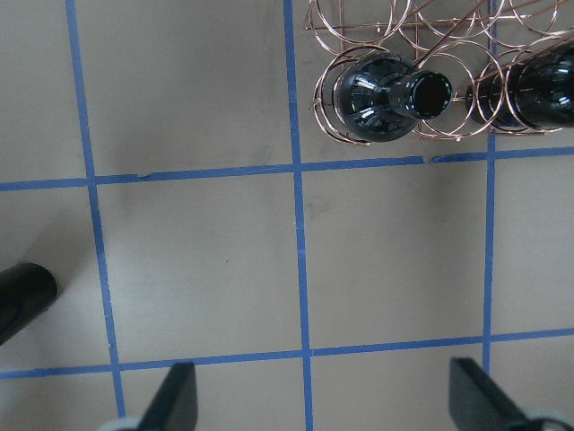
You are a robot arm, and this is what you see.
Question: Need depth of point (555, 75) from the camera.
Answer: About 13.4 inches

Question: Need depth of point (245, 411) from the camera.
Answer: About 21.7 inches

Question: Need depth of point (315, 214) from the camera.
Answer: About 20.2 inches

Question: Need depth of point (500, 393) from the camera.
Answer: About 4.7 inches

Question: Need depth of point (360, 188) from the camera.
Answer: About 20.1 inches

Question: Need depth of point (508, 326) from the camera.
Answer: About 21.6 inches

